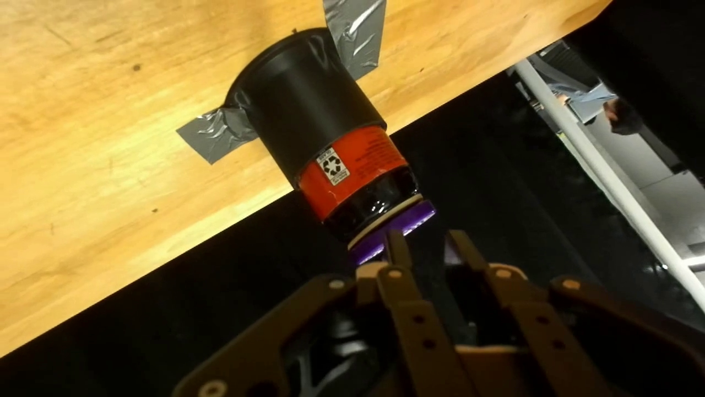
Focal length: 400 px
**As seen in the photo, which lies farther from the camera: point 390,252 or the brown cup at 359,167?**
the brown cup at 359,167

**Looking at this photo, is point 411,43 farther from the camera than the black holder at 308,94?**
yes

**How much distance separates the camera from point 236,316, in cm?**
73.0cm

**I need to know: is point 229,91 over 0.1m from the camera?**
yes

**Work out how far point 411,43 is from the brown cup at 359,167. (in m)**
0.180m

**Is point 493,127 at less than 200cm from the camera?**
yes

